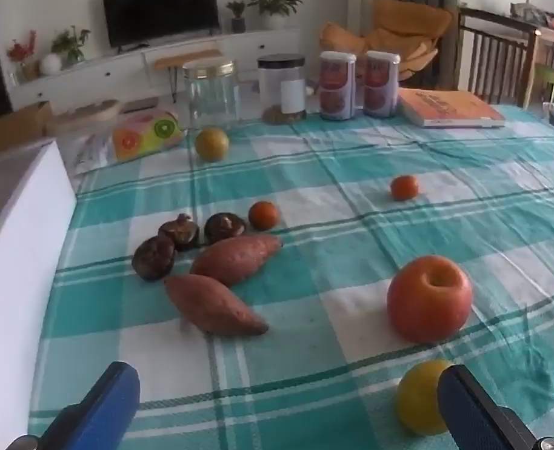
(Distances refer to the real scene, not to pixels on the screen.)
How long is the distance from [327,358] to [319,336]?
2.1 cm

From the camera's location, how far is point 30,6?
6.855 ft

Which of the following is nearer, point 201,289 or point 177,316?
point 201,289

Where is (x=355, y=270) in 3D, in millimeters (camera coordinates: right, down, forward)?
(73, 41, 339)

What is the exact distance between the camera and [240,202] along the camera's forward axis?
0.441 meters

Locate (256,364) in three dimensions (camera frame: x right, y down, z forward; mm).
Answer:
(-16, 103, 264)

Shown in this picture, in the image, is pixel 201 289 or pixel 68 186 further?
pixel 68 186

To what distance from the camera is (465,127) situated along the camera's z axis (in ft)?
2.049

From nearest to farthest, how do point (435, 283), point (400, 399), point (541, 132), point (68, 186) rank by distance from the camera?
point (400, 399)
point (435, 283)
point (68, 186)
point (541, 132)

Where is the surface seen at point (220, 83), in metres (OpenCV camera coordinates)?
(-0.091, -0.230, 0.573)

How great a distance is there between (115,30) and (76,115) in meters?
0.724

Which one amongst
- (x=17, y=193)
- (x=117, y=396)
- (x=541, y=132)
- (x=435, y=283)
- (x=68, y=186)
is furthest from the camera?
(x=541, y=132)

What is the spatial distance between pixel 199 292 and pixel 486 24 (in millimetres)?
2690

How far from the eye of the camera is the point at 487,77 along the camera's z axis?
2.085 metres

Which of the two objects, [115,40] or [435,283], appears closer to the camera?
[435,283]

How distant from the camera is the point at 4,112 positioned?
2.389 m

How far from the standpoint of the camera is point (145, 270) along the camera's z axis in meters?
0.331

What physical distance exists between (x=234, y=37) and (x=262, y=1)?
1.210 feet

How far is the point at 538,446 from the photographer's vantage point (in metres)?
0.059

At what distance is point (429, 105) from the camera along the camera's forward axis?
64.7cm

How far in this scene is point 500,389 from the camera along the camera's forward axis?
0.223 metres

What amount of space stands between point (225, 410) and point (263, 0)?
290.7cm

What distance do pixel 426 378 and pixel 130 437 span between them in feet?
0.659
